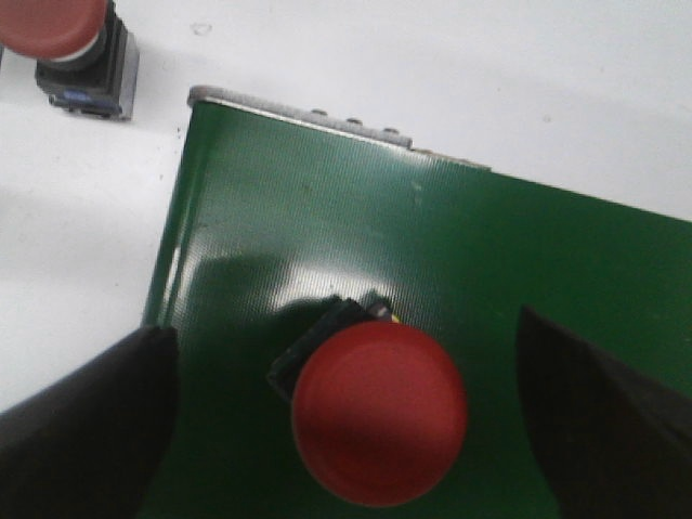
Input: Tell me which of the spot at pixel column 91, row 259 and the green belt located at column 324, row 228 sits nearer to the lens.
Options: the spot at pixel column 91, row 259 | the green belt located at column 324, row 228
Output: the green belt located at column 324, row 228
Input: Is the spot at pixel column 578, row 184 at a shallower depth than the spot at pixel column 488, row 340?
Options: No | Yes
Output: No
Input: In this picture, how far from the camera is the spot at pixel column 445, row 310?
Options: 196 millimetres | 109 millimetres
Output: 196 millimetres
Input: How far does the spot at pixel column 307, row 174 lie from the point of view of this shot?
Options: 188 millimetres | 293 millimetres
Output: 188 millimetres
